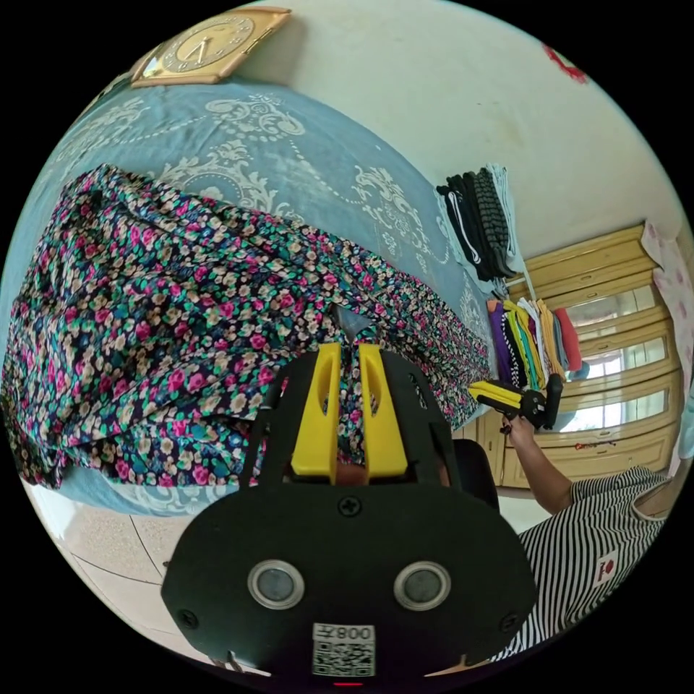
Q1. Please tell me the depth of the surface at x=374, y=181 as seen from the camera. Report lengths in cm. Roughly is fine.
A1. 41 cm

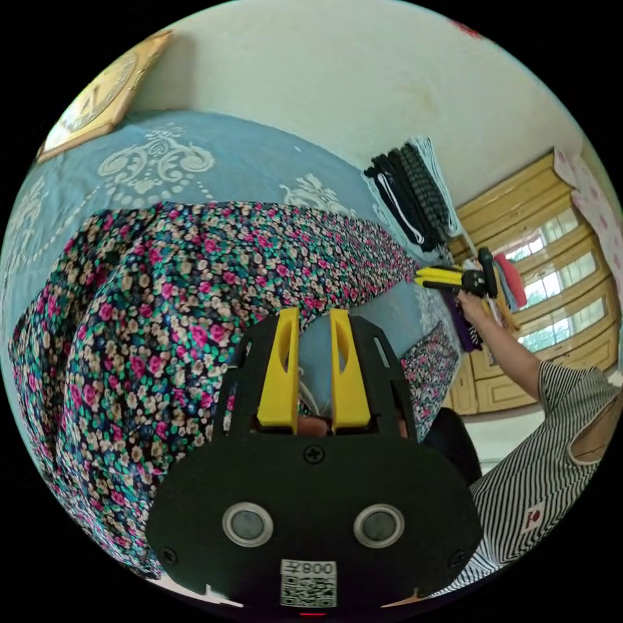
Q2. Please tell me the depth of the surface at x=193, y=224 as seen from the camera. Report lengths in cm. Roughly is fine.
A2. 20 cm

